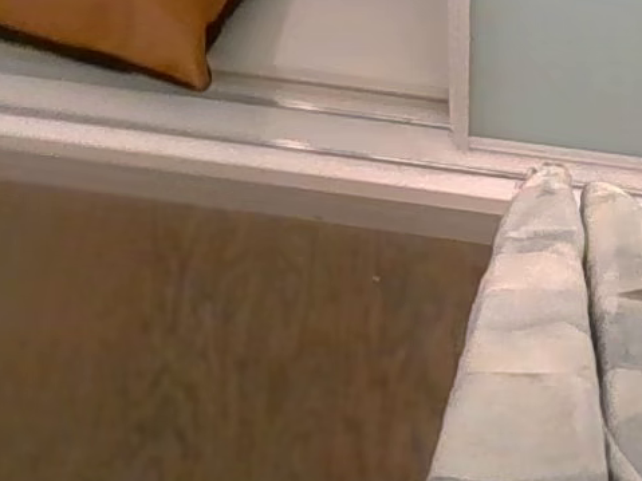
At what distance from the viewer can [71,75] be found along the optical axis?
809 mm

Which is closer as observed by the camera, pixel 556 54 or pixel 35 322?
pixel 556 54

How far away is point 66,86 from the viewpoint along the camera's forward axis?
2.634 feet

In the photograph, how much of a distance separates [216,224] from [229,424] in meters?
0.18

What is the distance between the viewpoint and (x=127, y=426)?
73.5 centimetres

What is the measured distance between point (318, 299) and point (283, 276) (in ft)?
0.12

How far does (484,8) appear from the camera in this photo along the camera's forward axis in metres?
0.57

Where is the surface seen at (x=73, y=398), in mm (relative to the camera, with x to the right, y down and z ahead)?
(-197, 129, 753)

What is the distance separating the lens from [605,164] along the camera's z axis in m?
0.68

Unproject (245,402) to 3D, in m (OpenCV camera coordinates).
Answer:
(-0.059, 0.133, 0.730)

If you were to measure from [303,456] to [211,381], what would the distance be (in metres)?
0.10

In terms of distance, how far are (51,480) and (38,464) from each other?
18mm

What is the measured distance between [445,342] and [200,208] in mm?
256

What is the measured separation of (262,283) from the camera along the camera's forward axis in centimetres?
77.5

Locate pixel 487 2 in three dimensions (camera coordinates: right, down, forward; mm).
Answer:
(109, -157, 563)

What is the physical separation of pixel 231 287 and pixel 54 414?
17.1 cm

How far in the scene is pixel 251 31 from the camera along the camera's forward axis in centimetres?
80.0

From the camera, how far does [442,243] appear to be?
2.522ft

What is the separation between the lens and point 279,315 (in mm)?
760
